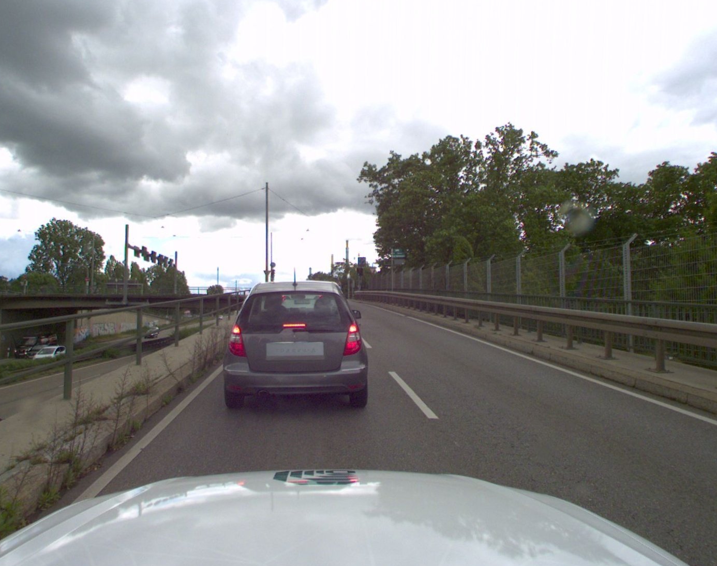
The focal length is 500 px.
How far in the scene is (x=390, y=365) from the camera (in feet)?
31.1

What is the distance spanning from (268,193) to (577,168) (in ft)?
118

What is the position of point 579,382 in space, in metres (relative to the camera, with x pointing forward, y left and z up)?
(7.86, -3.24, -1.47)

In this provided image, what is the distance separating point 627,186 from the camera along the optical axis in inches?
2171

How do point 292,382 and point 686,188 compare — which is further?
point 686,188

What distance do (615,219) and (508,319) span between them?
46.5m

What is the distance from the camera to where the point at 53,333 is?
65369 millimetres

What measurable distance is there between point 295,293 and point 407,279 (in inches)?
1014

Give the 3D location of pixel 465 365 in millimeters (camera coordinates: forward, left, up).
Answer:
(9412, -1922, -1482)

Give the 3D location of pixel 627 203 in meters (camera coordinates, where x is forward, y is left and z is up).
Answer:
(59.18, -29.63, 8.71)

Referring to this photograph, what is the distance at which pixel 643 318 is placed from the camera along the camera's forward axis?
8.33 meters

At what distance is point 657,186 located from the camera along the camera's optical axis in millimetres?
65880

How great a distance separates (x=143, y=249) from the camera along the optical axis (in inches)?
2274

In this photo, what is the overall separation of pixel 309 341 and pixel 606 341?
613cm

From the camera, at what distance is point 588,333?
11.5m

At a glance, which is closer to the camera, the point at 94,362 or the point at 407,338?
the point at 407,338

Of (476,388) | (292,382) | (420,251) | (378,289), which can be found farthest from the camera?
(378,289)

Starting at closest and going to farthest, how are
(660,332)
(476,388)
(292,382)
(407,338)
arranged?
1. (292,382)
2. (476,388)
3. (660,332)
4. (407,338)

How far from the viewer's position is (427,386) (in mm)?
7482

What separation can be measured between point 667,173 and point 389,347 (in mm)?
65821

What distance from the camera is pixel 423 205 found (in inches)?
1458

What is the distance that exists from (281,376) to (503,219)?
109 feet

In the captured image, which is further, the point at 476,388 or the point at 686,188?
the point at 686,188
